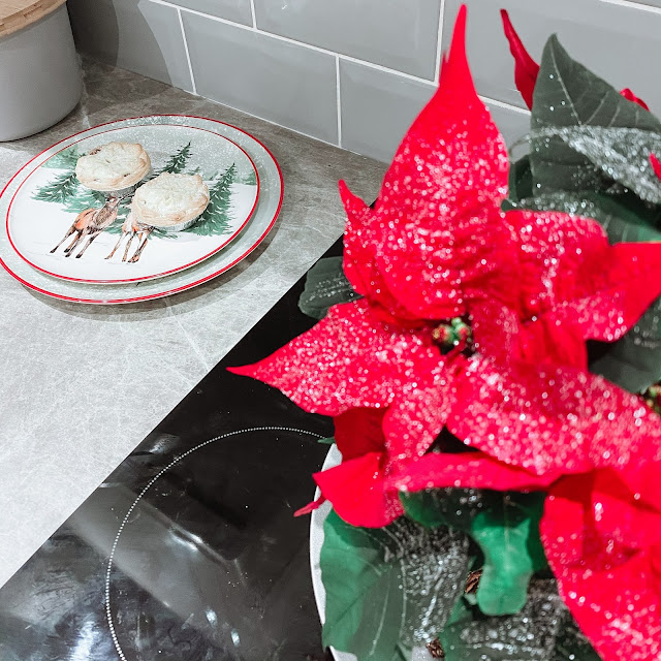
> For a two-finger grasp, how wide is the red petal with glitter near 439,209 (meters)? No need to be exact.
0.07 meters.
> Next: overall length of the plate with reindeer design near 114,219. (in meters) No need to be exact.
0.21 meters.
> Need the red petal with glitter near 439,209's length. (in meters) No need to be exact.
0.14 meters.
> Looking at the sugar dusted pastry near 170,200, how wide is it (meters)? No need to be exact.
0.06 meters.
